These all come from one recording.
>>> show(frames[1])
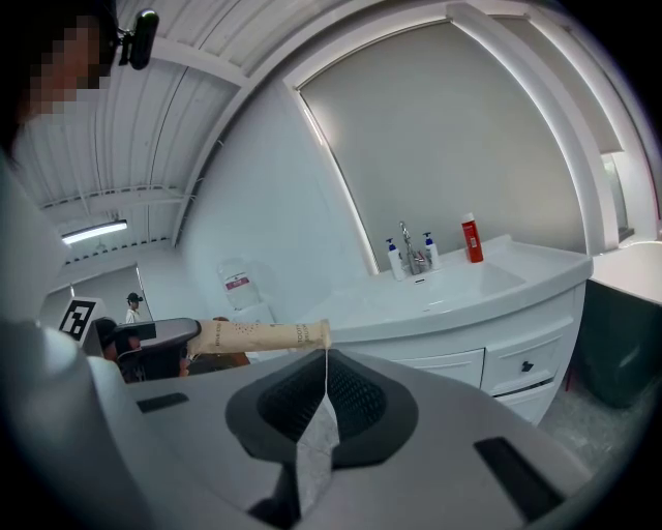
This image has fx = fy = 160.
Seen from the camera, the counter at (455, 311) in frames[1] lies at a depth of 0.306 meters.
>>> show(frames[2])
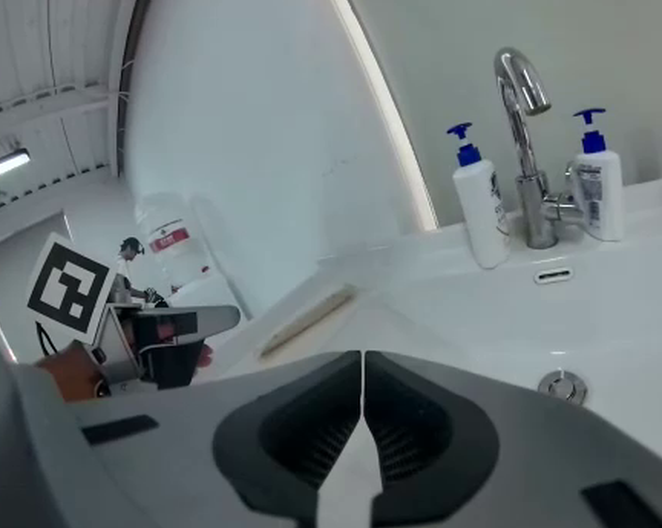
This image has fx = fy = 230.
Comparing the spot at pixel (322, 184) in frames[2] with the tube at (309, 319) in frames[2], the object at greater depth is the spot at pixel (322, 184) in frames[2].
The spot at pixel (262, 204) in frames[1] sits 1.134 meters from the camera.
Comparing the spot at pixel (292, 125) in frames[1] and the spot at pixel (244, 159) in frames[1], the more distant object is the spot at pixel (244, 159) in frames[1].
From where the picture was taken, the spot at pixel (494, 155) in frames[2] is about 0.382 meters away.
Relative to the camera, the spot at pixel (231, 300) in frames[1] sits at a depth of 1.184 meters.
